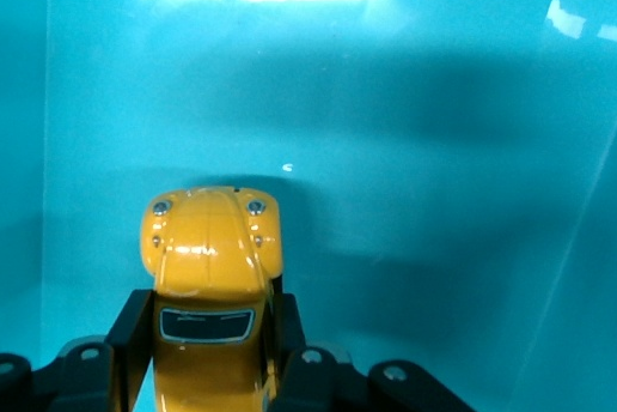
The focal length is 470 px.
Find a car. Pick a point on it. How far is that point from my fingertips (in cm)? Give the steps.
Where the fingertips would meet: at (212, 335), depth: about 16.4 cm
Car: at (209, 321), depth: about 14.3 cm
Forward = object depth - fingertip depth = 14.3 - 16.4 = -2.1 cm
Right of the fingertips: about 0.1 cm
Down from the fingertips: about -1.2 cm
Total distance = sqrt(forward^2 + right^2 + down^2) = sqrt((-2.1)^2 + 0.1^2 + (-1.2)^2) = 2.4 cm
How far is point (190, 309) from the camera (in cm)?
14.7
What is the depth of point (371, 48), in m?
0.179
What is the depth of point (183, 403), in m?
0.142
